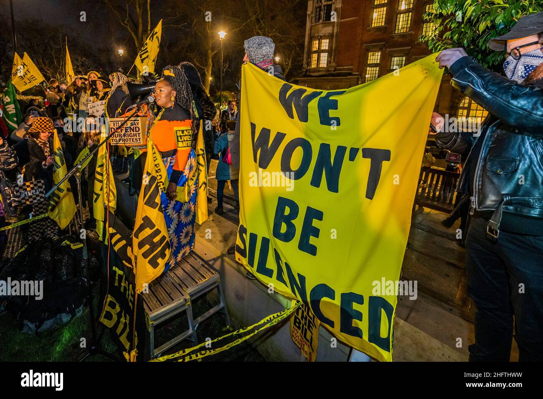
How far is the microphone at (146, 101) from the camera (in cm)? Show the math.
Edge pixels: (127, 110), (156, 106)
True size parallel to the image plane ≈ 35.0 cm
Apparent size = √((156 - 127)² + (110 - 106)²) = 29 px
Focal length ≈ 280 px
Distance from the camera = focal length × true size / apparent size = 280 × 35.0 / 29 = 337.9 cm
